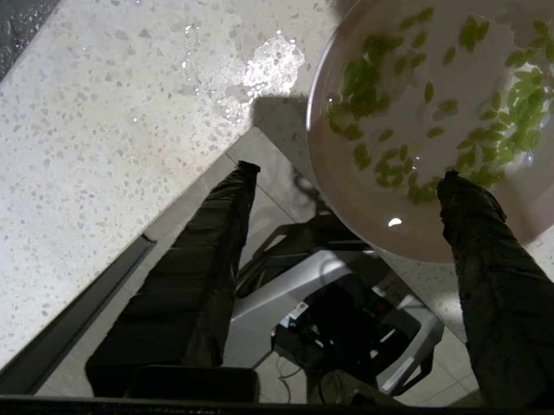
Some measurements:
Prompt: Depth estimate for pixel x=506, y=36, please. [mm] Answer in JSON.
Response: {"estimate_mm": 151}

Prompt: Pixel x=549, y=74 and pixel x=65, y=268: which of them is farther from the lens? Answer in JSON.
Response: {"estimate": "pixel x=65, y=268"}

Prompt: camera to pixel x=385, y=158 distance pls
[mm] Answer in JSON.
Response: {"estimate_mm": 179}

Prompt: How far away does pixel x=358, y=124 sit from the point where this was shot, in mm? Answer in JSON.
Response: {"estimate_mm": 174}

Prompt: Now find how far pixel x=358, y=124 is from pixel x=385, y=158. [mm] Answer in JSON.
Response: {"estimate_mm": 22}

Prompt: Compute the depth of pixel x=243, y=48 in camera coordinates. [mm] Answer in JSON.
Response: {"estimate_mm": 179}

Prompt: How far apart, point to point, are pixel x=243, y=48 and pixel x=290, y=131, in mm? Answer in JSON.
Response: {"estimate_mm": 45}

Prompt: From this vantage point, how far off is pixel x=290, y=131, in mm? Answer in JSON.
Response: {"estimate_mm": 191}

